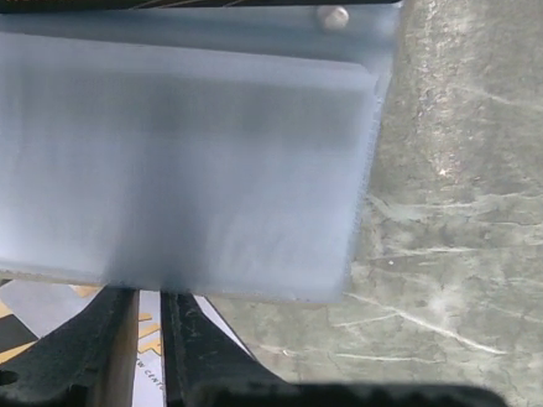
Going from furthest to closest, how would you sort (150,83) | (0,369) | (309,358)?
(309,358)
(150,83)
(0,369)

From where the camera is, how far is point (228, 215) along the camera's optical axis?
125 mm

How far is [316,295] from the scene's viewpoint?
13.8 cm

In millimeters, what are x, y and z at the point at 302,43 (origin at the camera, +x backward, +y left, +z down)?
(-113, -6, -33)

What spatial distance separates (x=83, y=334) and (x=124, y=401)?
22 mm

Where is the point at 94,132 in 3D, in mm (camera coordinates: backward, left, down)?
(-114, 39, -16)

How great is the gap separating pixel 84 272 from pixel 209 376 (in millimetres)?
66

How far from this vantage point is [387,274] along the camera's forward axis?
0.157m

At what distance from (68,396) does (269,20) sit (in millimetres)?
82

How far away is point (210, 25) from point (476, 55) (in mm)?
58

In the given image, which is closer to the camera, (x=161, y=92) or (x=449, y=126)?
(x=161, y=92)

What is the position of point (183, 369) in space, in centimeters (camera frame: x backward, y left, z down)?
(-7.6, 1.3, 2.4)

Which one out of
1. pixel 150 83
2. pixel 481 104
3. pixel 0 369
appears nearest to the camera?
pixel 0 369

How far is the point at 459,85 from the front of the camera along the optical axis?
0.129 meters

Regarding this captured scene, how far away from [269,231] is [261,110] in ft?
0.095

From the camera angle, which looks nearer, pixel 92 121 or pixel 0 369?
pixel 0 369

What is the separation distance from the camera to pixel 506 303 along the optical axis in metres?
0.165

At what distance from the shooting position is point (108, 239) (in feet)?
0.409

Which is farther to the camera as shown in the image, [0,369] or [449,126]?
[449,126]

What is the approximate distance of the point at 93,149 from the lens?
115 millimetres

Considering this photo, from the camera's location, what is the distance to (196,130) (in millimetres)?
116

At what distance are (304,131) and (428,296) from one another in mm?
70

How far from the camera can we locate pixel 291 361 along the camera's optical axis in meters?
0.174
